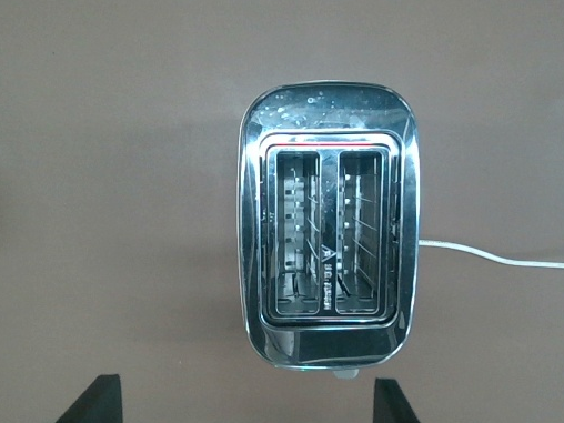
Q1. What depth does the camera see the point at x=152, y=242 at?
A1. Around 54.6 cm.

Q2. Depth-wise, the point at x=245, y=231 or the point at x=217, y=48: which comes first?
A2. The point at x=245, y=231.

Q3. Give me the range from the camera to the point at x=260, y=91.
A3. Around 53.3 cm.

